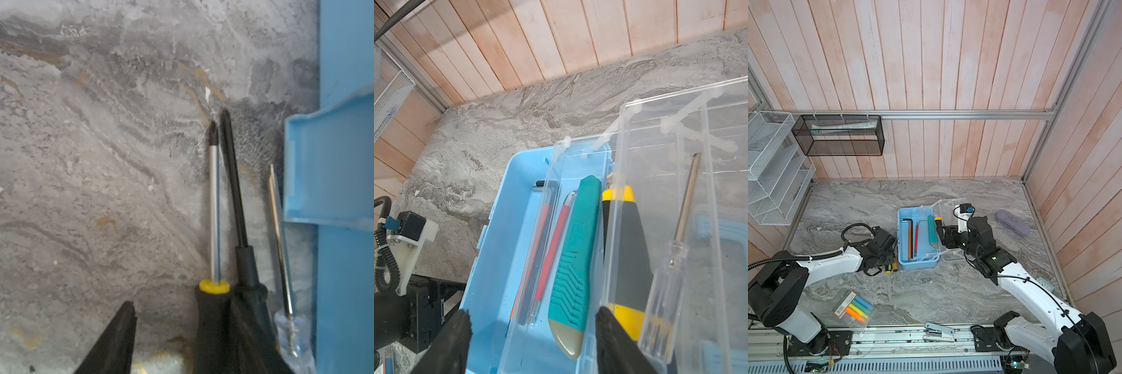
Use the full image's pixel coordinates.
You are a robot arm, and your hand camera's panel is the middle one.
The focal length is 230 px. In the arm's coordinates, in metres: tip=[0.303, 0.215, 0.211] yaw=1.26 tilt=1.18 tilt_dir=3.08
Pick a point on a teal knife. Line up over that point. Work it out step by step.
Teal knife: pixel (574, 255)
Where the gripper would land: (625, 350)
Offset right in the image ~ -0.012 m
Offset up in the image ~ 0.067 m
Image right, in the arm's axes = (cos(yaw), sin(yaw)) = (cos(1.26), sin(1.26)) = (0.306, 0.952)
Image up, in the arm's axes = (-sin(yaw), cos(yaw)) = (-0.952, 0.306)
Move = offset right * image right + offset up * image up = -0.012 * (0.306, 0.952) + 0.067 * (-0.952, 0.306) = (-0.067, 0.009) m
Goal = tip + move = (0.303, 0.215) + (-0.067, 0.009) = (0.236, 0.224) m
Distance to move = sqrt((-0.067)**2 + 0.009**2) = 0.068 m
Lined up before moving (within 0.02 m)? 0.068 >= 0.02, so no
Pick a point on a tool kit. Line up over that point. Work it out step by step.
Tool kit: pixel (511, 209)
Where the gripper would land: (625, 350)
Offset right in the image ~ -0.116 m
Offset up in the image ~ 0.173 m
Image right, in the arm's axes = (cos(yaw), sin(yaw)) = (cos(1.26), sin(1.26)) = (0.306, 0.952)
Image up, in the arm's axes = (-sin(yaw), cos(yaw)) = (-0.952, 0.306)
Move = offset right * image right + offset up * image up = -0.116 * (0.306, 0.952) + 0.173 * (-0.952, 0.306) = (-0.200, -0.057) m
Goal = tip + move = (0.303, 0.215) + (-0.200, -0.057) = (0.103, 0.158) m
Distance to move = sqrt((-0.200)**2 + (-0.057)**2) = 0.208 m
Lined up before moving (within 0.02 m)? 0.208 >= 0.02, so no
